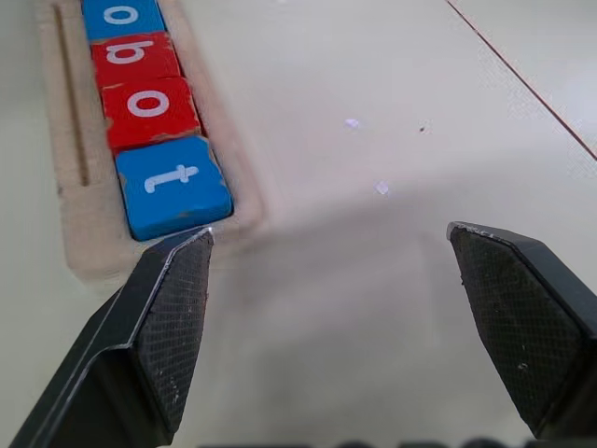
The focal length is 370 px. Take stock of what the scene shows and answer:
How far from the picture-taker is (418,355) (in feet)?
0.337

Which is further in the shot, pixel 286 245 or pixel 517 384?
pixel 286 245

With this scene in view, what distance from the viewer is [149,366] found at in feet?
0.198

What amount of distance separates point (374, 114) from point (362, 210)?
0.051 meters

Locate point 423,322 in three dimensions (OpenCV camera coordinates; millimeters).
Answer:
(38, 29, 108)

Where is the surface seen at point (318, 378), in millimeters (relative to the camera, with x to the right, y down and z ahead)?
(6, 42, 100)

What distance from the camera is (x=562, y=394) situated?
0.201 ft

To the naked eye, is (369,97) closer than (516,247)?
No

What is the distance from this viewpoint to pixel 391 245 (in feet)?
0.403

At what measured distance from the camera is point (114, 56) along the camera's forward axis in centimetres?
14.4

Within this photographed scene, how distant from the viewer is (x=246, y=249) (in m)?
0.117

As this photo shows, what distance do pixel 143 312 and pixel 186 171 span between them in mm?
66

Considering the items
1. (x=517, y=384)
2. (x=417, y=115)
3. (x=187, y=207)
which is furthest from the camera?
(x=417, y=115)

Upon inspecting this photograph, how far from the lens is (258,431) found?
0.301 feet

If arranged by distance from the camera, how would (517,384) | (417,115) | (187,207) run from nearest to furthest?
(517,384), (187,207), (417,115)

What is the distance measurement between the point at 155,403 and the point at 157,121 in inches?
3.78

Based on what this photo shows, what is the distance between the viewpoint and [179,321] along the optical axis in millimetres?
74

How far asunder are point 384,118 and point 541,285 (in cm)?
10.6

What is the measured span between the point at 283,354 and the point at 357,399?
0.023 m

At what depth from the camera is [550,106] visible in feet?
0.549

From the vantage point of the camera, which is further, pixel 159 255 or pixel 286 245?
pixel 286 245

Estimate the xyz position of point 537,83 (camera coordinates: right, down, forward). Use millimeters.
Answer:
(116, -67, 174)

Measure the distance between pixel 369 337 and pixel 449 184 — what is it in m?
0.068
